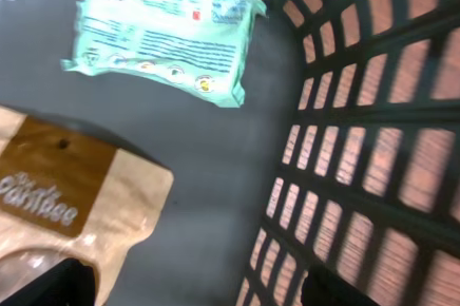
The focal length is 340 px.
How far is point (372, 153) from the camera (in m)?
0.140
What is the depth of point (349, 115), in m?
0.163
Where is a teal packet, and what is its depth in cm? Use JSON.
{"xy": [165, 26], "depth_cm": 21.9}
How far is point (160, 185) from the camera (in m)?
0.244
